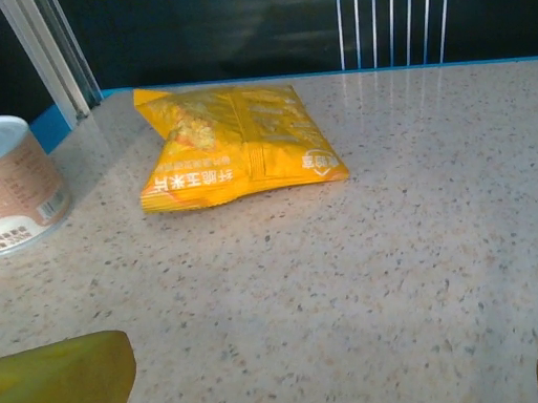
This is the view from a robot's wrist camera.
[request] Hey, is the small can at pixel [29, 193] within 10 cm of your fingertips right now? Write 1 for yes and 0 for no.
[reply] 0
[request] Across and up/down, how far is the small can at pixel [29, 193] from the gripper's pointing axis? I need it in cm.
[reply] 19.8 cm left, 3.9 cm down
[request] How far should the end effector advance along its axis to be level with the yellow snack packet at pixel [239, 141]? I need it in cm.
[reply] 18.4 cm
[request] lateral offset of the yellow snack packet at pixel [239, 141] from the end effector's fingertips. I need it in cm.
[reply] 6.1 cm left
